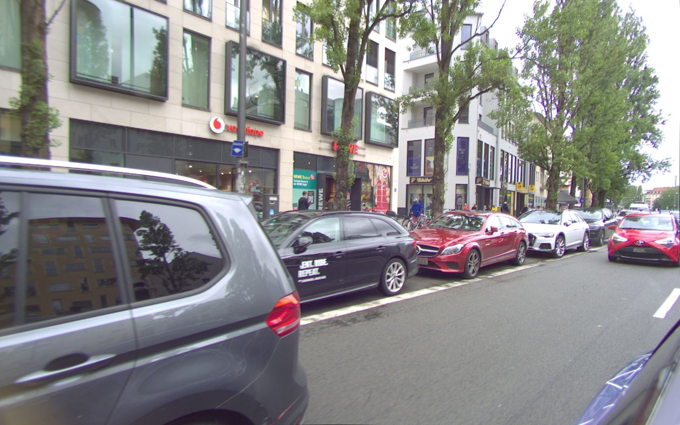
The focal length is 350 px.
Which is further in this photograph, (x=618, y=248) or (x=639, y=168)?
(x=639, y=168)

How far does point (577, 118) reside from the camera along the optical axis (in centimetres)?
3204

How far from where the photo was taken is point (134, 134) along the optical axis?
13.6 meters

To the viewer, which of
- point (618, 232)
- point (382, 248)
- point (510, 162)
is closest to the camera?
point (382, 248)

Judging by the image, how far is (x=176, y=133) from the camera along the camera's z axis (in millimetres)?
14694

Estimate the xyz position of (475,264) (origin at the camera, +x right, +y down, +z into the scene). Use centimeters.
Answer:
(306, 117, 768)

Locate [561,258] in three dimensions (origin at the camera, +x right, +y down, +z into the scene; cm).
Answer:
(694, 147, 1081)

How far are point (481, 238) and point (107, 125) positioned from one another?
13.3m

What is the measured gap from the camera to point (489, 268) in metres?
8.72

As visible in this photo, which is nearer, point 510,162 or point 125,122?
point 125,122

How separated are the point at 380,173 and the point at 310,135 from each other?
6598 millimetres

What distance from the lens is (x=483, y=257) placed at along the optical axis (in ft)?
25.8

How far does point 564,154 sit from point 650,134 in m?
33.2

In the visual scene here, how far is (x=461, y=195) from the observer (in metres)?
34.0

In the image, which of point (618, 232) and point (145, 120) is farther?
point (145, 120)

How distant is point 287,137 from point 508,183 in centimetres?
3201

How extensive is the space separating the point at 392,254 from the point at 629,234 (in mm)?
8813

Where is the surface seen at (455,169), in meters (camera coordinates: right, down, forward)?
(11.27, -3.49, 33.12)

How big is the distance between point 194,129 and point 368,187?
1169cm

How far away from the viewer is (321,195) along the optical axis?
1992 centimetres

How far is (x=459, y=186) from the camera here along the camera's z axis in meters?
34.0

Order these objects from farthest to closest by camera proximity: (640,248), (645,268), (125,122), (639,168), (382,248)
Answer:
(639,168)
(125,122)
(640,248)
(645,268)
(382,248)

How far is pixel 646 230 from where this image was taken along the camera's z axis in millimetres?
10107
